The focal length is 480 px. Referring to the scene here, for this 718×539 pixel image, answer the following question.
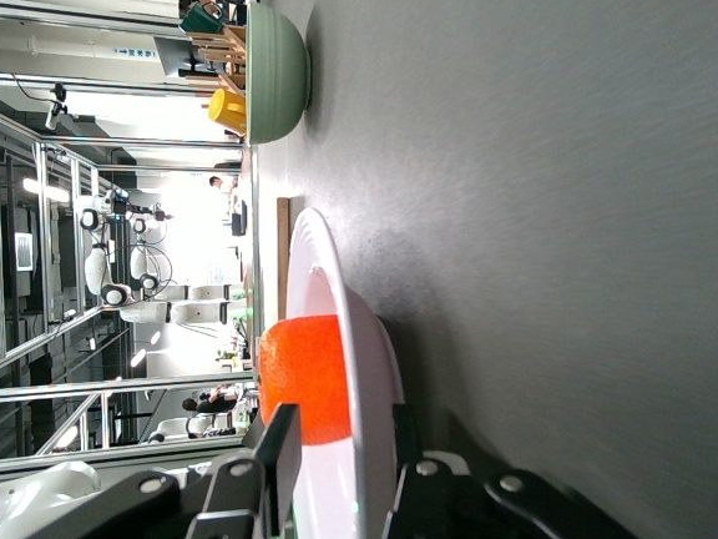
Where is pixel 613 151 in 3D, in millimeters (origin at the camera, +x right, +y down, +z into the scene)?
(52, -24, 96)

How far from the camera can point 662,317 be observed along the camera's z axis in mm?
86

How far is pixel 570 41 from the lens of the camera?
0.354 feet

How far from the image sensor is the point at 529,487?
0.348 ft

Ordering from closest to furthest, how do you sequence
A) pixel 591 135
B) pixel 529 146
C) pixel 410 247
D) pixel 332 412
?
pixel 591 135, pixel 529 146, pixel 332 412, pixel 410 247

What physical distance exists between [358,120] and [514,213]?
175 millimetres

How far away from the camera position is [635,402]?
9.2cm

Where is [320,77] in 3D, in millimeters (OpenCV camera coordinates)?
(-31, -158, 398)

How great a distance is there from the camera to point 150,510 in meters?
0.105

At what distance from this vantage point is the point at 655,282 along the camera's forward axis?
8.7cm

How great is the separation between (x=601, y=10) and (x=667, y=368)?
2.88 inches

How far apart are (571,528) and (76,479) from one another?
2.731ft

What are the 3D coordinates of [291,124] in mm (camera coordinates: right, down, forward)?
(-65, -140, 466)

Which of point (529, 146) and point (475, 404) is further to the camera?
point (475, 404)

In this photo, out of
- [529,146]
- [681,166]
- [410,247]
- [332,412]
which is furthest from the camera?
[410,247]

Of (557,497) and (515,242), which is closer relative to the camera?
(557,497)

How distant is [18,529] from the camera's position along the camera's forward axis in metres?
0.611

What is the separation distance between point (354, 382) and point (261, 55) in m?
0.347

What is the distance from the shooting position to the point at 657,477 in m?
0.087

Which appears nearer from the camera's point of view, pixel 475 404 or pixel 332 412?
pixel 475 404

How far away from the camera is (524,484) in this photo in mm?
106

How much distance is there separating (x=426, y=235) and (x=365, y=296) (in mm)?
93

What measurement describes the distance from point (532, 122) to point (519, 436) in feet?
0.272
